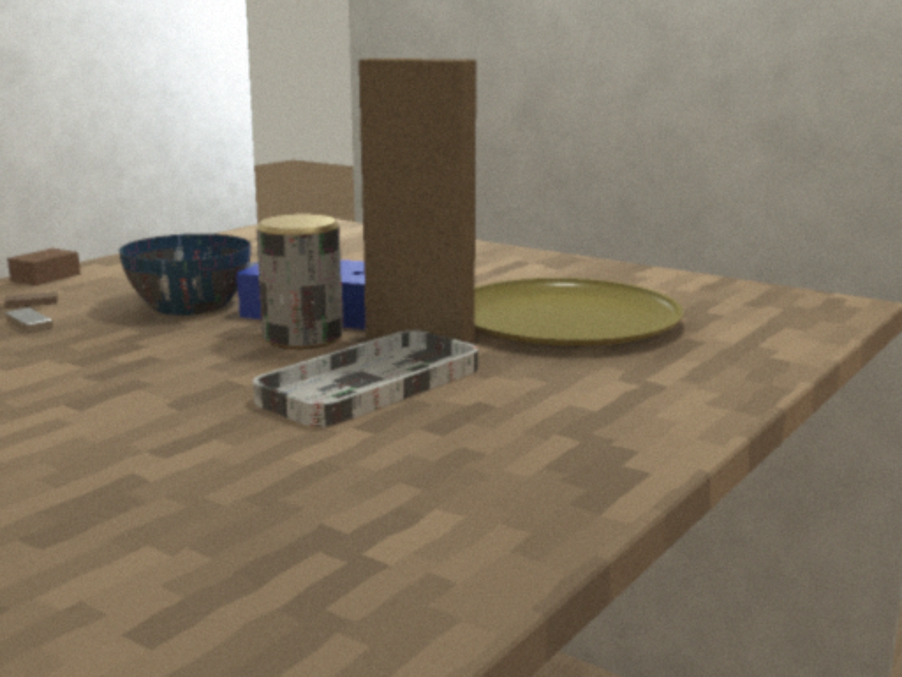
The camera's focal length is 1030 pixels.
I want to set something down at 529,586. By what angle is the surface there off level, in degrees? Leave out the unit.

0

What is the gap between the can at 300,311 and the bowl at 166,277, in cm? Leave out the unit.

7.3

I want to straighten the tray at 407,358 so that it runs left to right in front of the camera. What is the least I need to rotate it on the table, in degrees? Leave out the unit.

48

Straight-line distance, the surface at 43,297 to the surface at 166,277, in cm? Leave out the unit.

16.7

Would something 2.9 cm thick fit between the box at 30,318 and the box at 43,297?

Yes.

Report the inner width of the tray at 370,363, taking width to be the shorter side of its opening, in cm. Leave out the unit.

8.1

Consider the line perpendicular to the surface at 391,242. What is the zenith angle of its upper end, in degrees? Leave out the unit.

90

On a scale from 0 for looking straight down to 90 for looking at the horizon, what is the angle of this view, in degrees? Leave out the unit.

73

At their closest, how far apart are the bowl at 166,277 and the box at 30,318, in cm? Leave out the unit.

8.3

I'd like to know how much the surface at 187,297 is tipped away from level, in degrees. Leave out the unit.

59

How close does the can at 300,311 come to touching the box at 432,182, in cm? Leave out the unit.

2.3

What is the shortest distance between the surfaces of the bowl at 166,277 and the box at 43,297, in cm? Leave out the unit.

8.4

